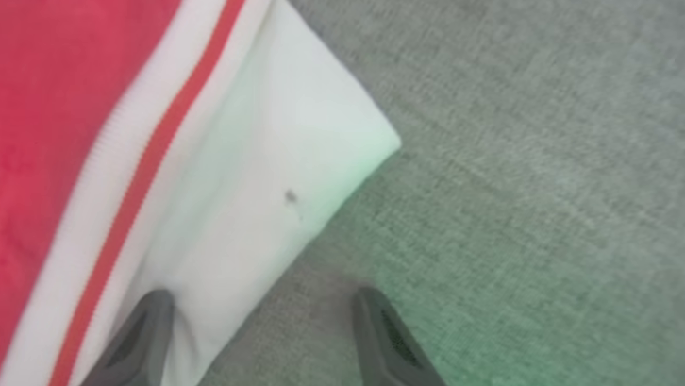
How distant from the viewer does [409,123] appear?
10.2 centimetres

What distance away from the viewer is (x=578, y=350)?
0.100 meters

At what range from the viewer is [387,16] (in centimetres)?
10.5

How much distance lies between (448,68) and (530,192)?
0.100 feet

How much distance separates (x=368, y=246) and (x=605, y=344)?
0.050 m

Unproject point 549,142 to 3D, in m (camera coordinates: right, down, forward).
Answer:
(0.041, -0.010, 0.105)

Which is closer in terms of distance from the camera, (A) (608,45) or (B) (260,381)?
(B) (260,381)

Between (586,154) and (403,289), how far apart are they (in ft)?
0.153

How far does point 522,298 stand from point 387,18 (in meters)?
0.064

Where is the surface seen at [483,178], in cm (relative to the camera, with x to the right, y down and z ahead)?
(2.8, -0.3, 10.2)

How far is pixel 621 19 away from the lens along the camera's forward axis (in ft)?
0.369

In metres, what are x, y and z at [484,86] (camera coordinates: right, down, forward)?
(0.029, -0.022, 0.105)

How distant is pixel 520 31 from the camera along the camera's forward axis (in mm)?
108

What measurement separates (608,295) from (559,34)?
0.180 feet

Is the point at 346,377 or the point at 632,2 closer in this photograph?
the point at 346,377

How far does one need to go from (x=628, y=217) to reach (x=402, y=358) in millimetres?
56

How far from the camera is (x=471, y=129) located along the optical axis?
0.103 metres

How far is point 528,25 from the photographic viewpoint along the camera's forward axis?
4.28 inches

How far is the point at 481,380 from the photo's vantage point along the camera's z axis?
0.096m

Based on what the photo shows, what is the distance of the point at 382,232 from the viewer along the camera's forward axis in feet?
0.320

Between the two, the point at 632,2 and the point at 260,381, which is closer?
the point at 260,381
